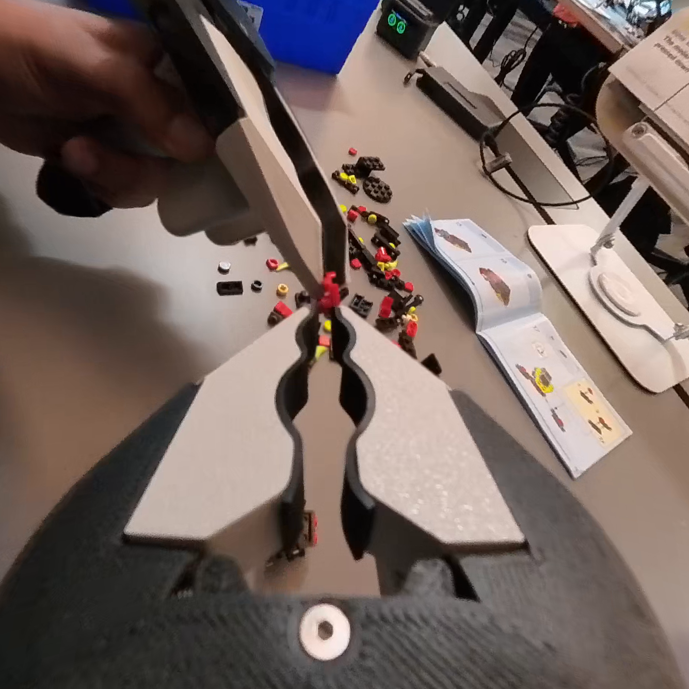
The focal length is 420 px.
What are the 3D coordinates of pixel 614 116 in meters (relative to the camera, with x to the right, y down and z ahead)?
(0.254, -0.215, 0.405)

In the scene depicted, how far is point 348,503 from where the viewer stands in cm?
7.6

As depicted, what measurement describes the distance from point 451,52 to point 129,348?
0.787 m

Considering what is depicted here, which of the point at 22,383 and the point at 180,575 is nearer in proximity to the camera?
the point at 180,575

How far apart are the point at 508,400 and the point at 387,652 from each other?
1.037ft

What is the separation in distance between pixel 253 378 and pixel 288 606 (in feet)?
0.173

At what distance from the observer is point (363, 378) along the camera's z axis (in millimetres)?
99

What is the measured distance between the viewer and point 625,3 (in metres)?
1.793

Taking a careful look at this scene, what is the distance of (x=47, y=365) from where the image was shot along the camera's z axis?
20.3 cm

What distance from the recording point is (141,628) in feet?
0.160

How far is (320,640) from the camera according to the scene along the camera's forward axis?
0.052m

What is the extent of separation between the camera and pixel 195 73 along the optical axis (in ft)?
0.442

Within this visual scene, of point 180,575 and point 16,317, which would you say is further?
point 16,317

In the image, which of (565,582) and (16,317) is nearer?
(565,582)

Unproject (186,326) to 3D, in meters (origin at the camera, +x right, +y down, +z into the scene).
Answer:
(-0.097, -0.010, 0.249)

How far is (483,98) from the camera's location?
0.684 metres

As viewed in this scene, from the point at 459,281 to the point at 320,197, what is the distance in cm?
22.3

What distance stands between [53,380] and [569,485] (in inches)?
13.60

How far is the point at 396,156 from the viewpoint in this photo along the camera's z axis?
1.538 ft

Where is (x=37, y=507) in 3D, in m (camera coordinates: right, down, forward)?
(-0.133, 0.070, 0.174)

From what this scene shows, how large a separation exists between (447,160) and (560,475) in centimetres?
38.0
